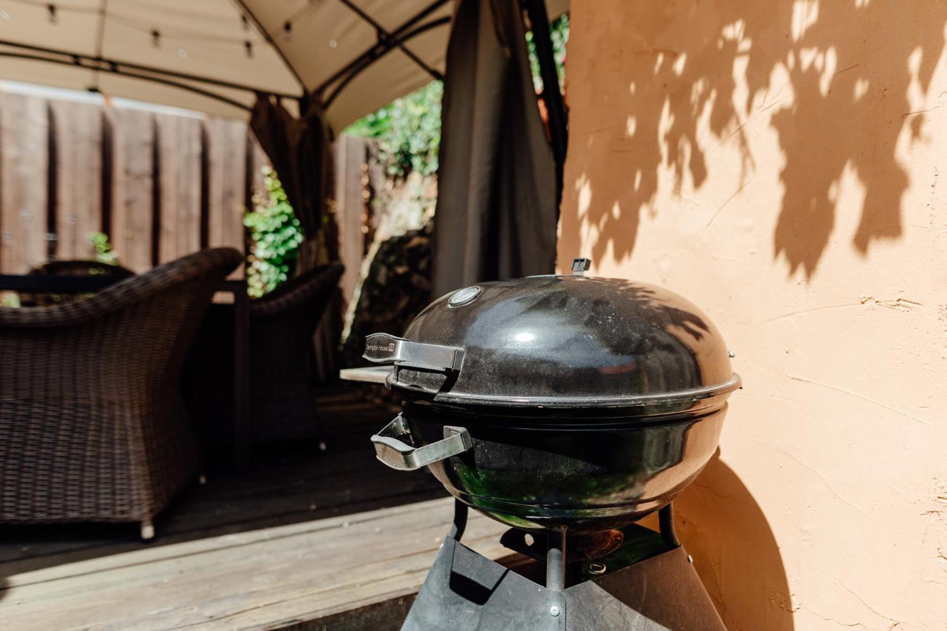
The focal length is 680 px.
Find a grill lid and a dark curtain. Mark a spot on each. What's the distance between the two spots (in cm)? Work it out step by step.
Grill lid: at (560, 347), depth ≈ 113.6 cm
Dark curtain: at (307, 204), depth ≈ 368.2 cm
Difference in the image plane ≈ 123.9 cm
Depth difference = 368.2 - 113.6 = 254.6 cm
Distance = √(difference in the image plane² + depth difference²) = √(123.9² + 254.6²) = 283.1 cm
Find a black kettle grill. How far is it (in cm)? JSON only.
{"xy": [558, 443], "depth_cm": 114.0}
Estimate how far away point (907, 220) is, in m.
1.213
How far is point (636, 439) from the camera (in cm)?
115.1
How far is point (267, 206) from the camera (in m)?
4.497
